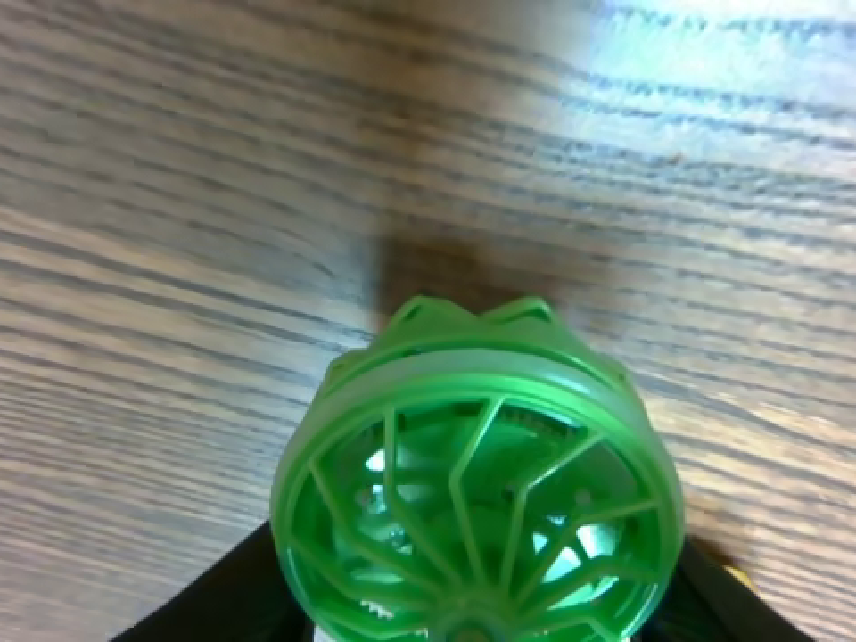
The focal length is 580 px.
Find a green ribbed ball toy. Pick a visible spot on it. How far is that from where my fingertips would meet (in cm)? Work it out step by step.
Where the fingertips would meet: pixel (473, 527), depth ≈ 9.5 cm
Green ribbed ball toy: pixel (480, 482), depth ≈ 7.3 cm
Ahead = object depth − fingertip depth = 7.3 − 9.5 = -2.2 cm
Right of the fingertips ≈ 0.1 cm
Down from the fingertips ≈ -1.4 cm
Straight-line distance = √(ahead² + right² + down²) = √((-2.2)² + 0.1² + (-1.4)²) = 2.6 cm
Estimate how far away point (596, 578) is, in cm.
7.2
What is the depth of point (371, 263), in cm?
10.9
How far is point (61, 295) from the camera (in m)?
0.114
